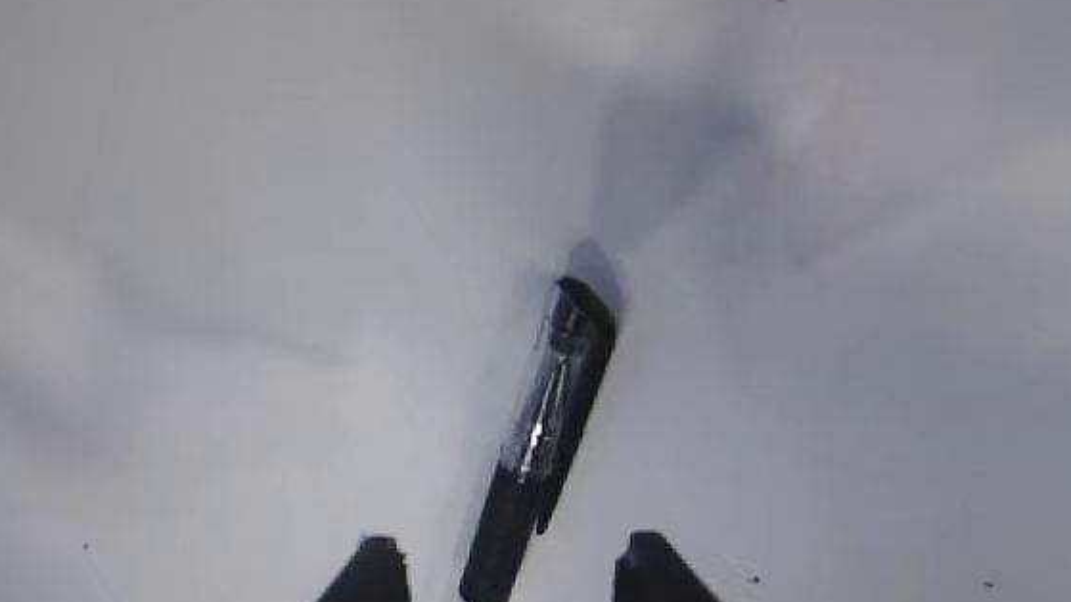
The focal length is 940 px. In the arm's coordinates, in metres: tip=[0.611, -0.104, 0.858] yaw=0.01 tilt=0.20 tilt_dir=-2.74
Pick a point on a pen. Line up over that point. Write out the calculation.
Pen: at (577, 334)
Spot straight below the gripper: (553, 374)
Gap right in the picture ≈ 0.004 m
Gap up in the picture ≈ 0.008 m
Picture right, in the arm's axes = (cos(yaw), sin(yaw)) = (cos(0.01), sin(0.01)) = (1.000, 0.010)
Picture up, in the arm's axes = (-sin(yaw), cos(yaw)) = (-0.010, 1.000)
Move = gap right * picture right + gap up * picture up = 0.004 * (1.000, 0.010) + 0.008 * (-0.010, 1.000) = (0.004, 0.008) m
New position = tip + move = (0.611, -0.104) + (0.004, 0.008) = (0.615, -0.096) m
Length of the move = sqrt(0.004^2 + 0.008^2) = 0.009 m
Lined up before the move (within 0.02 m)? 0.009 < 0.02, so yes
